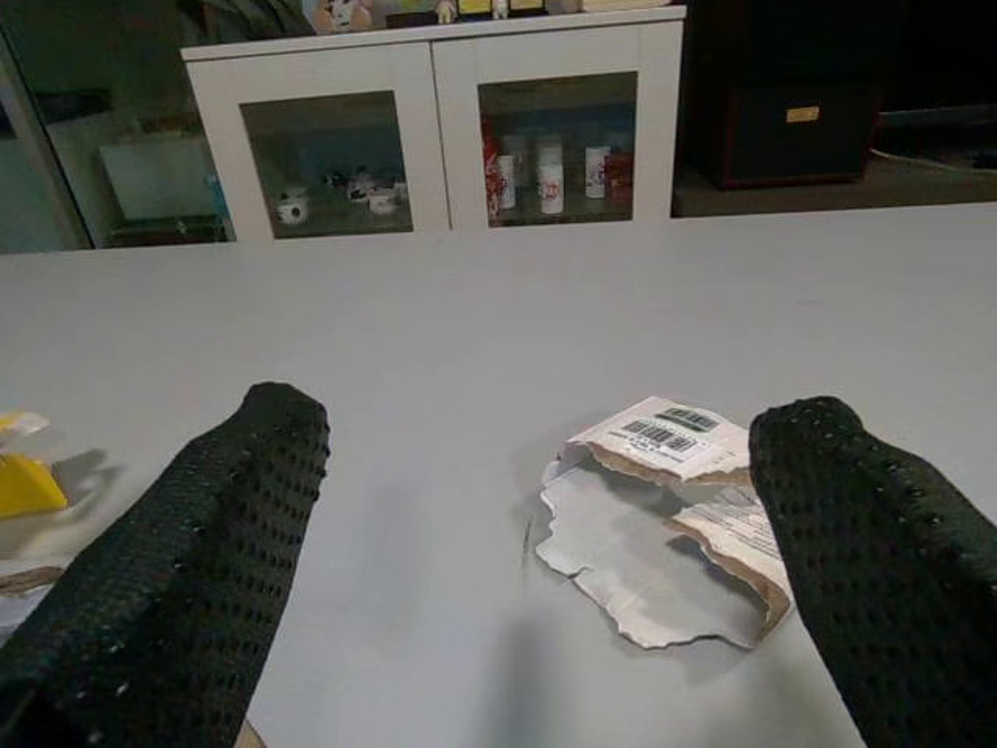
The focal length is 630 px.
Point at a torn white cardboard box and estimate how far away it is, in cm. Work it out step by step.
Location: (651, 479)
Edge pixels: (620, 414), (683, 641)
Span in the image = √((683 - 620)² + (641 - 414)²) = 236 px
True span ≈ 9.5 cm
Depth = focal length × true span / span in the image = 630 × 9.5 / 236 = 25.4 cm
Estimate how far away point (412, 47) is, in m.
0.906
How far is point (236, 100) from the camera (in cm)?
93.9
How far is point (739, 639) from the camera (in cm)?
21.0
